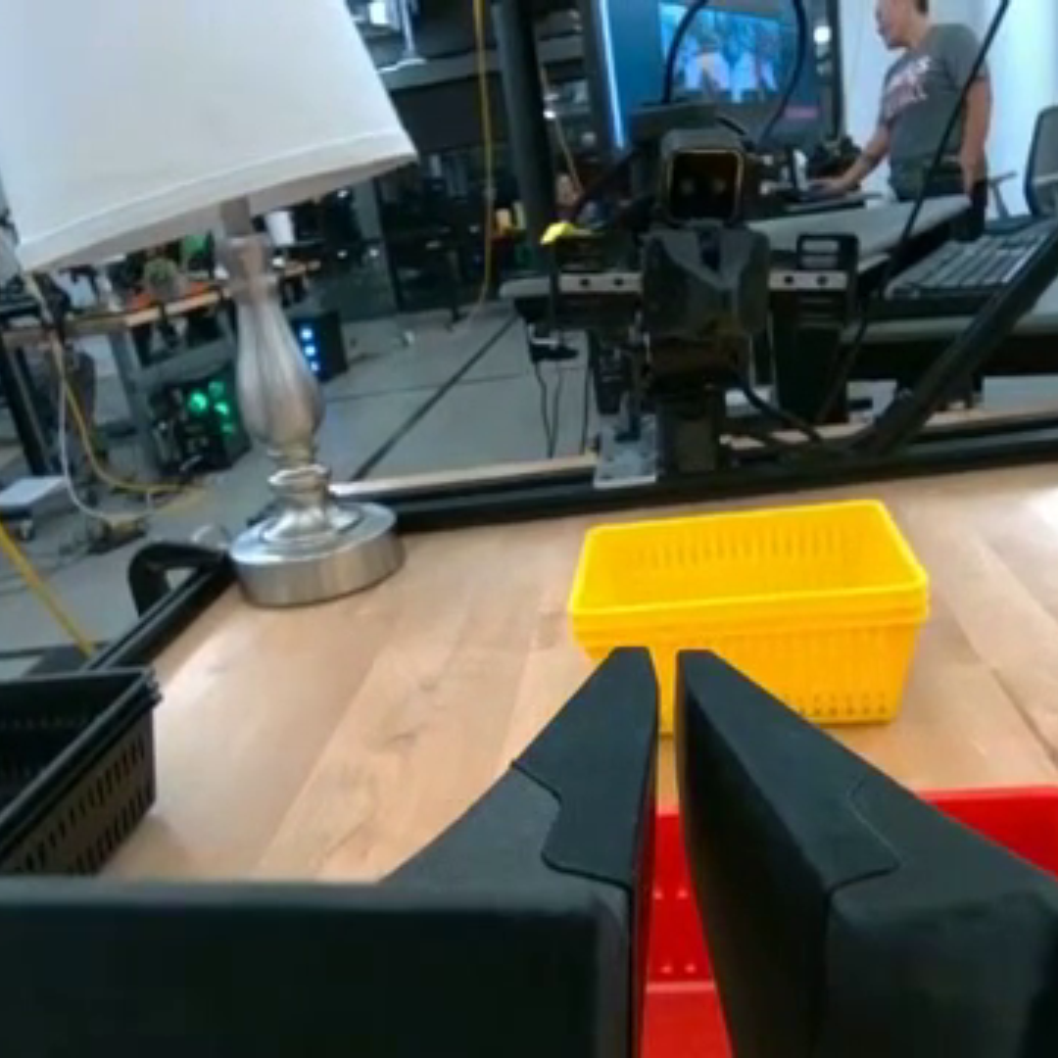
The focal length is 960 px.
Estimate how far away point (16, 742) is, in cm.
44.5
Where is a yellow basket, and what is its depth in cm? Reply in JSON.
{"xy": [818, 630], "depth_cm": 41.5}
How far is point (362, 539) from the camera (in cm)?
68.6
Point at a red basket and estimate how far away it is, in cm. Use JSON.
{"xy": [1041, 821], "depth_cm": 25.4}
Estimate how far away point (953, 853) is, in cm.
6.1
